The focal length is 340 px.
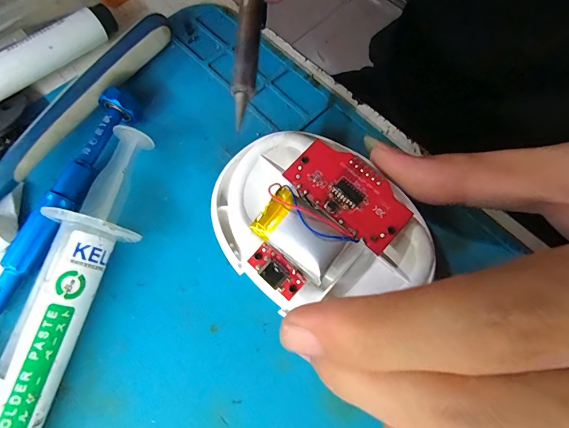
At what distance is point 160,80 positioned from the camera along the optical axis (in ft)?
0.498

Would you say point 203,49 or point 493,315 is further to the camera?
point 203,49

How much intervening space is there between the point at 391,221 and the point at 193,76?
10.9cm

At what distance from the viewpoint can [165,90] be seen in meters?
0.150

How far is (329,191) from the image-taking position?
120 mm

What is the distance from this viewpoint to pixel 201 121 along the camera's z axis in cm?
14.5

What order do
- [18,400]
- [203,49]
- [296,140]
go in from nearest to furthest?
[18,400], [296,140], [203,49]

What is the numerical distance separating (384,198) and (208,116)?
0.082 m

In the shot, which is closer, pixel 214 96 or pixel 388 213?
pixel 388 213

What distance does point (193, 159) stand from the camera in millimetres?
141

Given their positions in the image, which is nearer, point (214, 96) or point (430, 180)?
point (430, 180)

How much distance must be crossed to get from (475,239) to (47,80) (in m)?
0.194

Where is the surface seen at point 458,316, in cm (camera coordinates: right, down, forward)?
(3.3, 2.0, 6.9)

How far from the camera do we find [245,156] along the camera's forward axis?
132 mm

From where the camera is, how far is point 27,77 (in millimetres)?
138

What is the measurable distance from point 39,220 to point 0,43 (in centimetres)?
8.0

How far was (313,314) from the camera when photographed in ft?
0.277

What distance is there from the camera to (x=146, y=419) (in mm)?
109

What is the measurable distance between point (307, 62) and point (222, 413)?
15.0 centimetres

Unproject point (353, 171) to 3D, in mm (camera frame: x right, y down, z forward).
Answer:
(25, -15, 123)

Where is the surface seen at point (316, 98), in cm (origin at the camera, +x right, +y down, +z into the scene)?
(1.4, -5.2, 15.2)

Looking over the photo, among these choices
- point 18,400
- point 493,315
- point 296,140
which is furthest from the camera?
point 296,140

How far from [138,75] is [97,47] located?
0.086ft
